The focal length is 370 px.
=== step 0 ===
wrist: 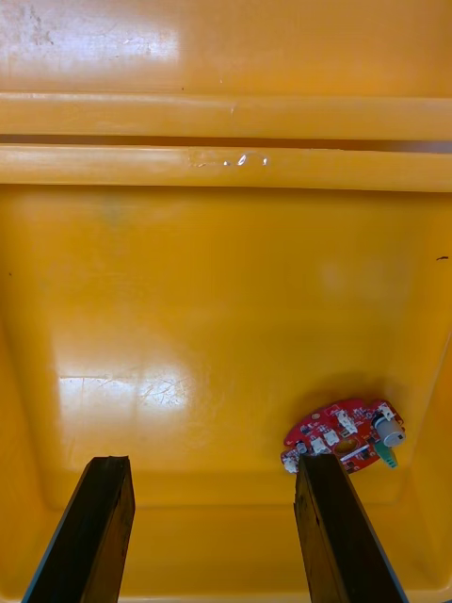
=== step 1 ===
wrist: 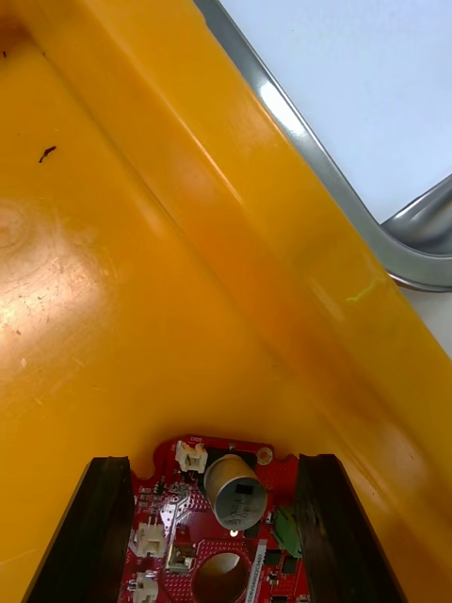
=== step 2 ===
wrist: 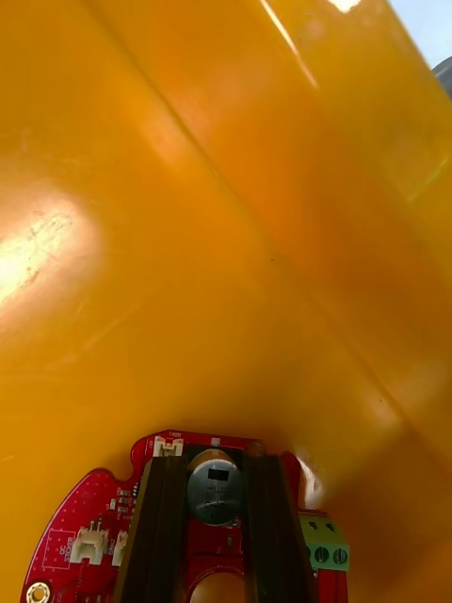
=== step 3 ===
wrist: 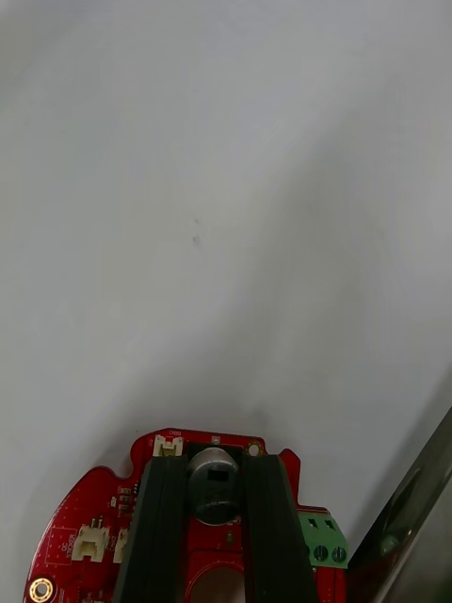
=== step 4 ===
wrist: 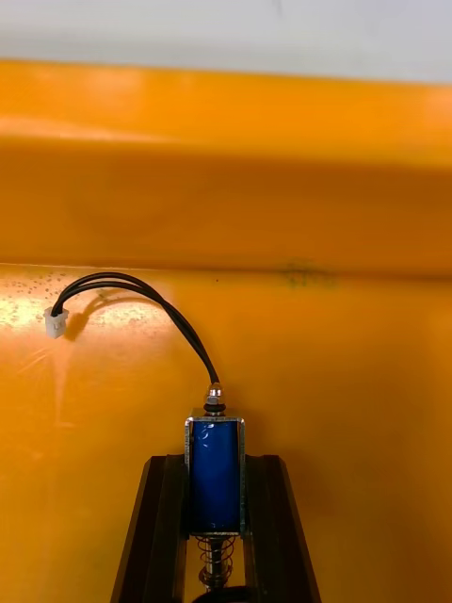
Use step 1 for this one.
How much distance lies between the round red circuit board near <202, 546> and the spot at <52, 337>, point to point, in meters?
0.084
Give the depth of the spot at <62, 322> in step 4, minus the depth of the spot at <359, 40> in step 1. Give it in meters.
-0.021
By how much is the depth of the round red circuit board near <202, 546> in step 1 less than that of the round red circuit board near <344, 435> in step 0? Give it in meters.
0.153
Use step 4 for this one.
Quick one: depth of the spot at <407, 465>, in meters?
0.115
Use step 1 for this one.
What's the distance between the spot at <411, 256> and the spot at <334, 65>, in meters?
0.080
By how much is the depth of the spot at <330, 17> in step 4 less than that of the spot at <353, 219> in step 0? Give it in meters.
0.075
